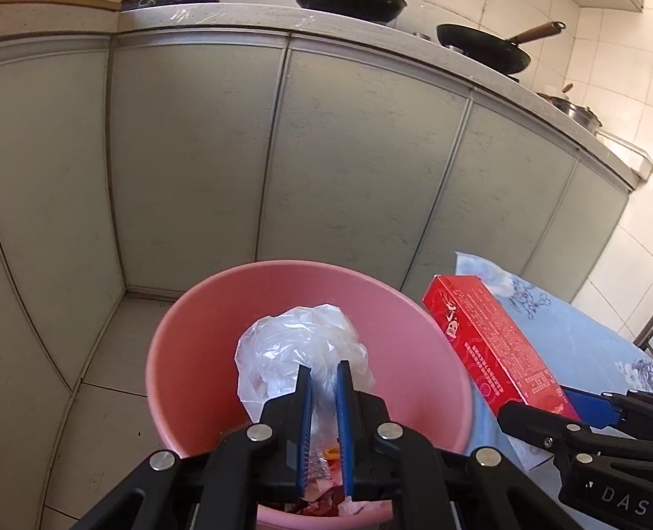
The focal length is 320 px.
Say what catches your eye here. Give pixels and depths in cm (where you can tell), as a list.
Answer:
- grey cabinet fronts (348, 160): 64.8 cm
- pink bin (184, 334): 20.9 cm
- crumpled clear plastic bag (299, 345)

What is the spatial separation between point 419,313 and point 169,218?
24.95 inches

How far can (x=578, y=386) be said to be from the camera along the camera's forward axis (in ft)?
0.774

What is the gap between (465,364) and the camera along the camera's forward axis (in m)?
0.171

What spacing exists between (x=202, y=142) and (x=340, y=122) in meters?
0.286

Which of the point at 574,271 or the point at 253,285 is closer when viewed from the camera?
the point at 253,285

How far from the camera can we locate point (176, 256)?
0.739 m

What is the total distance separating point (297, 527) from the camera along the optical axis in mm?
107

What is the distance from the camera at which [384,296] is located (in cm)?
28.0

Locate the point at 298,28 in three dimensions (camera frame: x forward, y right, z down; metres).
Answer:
(0.469, -0.051, -0.444)

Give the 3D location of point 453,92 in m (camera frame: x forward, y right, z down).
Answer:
(0.566, 0.268, -0.375)

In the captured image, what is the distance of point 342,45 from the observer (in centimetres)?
50.5

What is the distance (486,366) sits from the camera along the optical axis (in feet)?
0.513

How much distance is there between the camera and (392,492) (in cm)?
5.9

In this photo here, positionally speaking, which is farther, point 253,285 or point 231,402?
point 231,402

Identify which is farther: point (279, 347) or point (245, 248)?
point (245, 248)

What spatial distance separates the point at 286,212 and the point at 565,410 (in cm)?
65.1

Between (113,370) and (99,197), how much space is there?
15.94 inches
